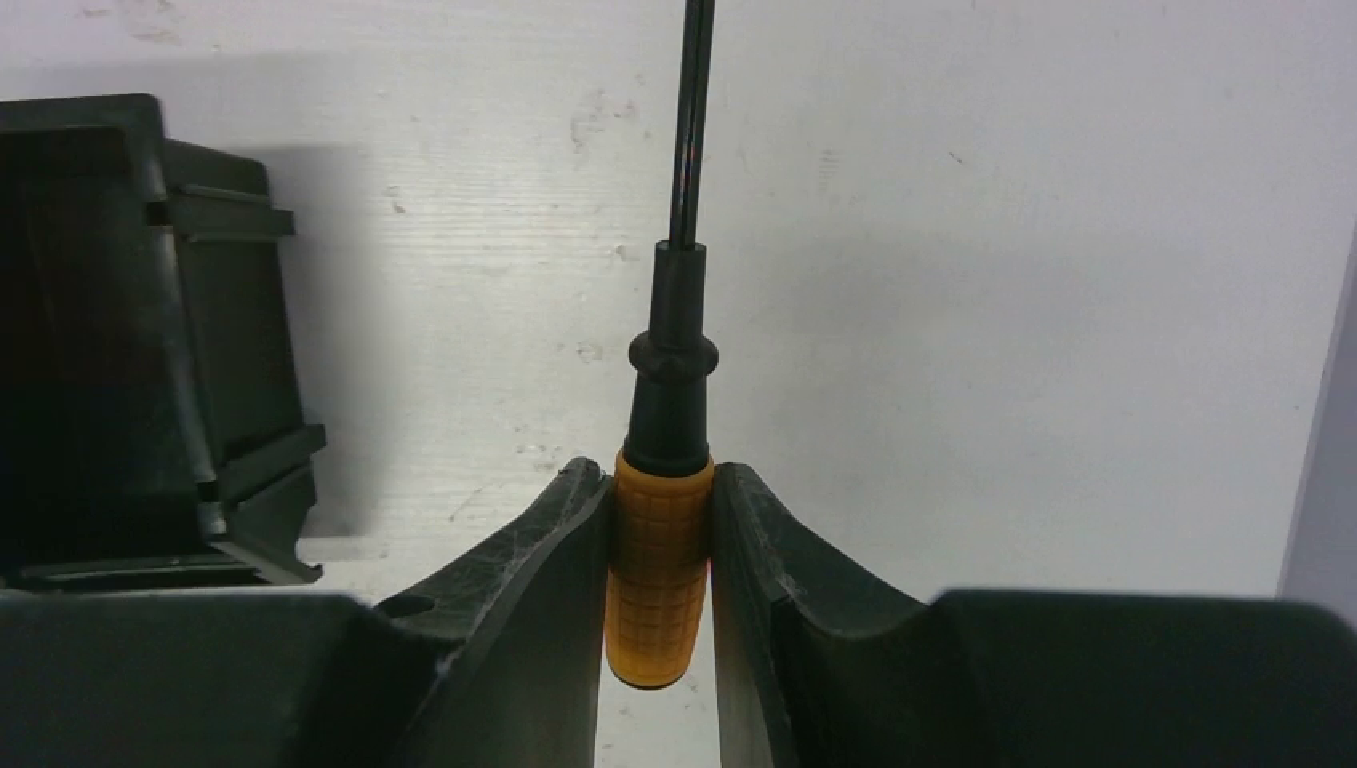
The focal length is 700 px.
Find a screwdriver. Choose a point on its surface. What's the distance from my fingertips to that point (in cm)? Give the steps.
Where the fingertips would meet: pixel (658, 468), depth ~ 14.9 cm
Screwdriver: pixel (661, 524), depth ~ 12.9 cm
Forward = object depth - fingertip depth = 12.9 - 14.9 = -2.0 cm
Right of the fingertips ~ 0.1 cm
Down from the fingertips ~ 0.8 cm
Distance = sqrt(forward**2 + right**2 + down**2) = sqrt((-2.0)**2 + 0.1**2 + 0.8**2) = 2.2 cm
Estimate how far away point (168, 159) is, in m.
0.21
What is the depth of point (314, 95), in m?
0.28
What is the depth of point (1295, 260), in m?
0.30
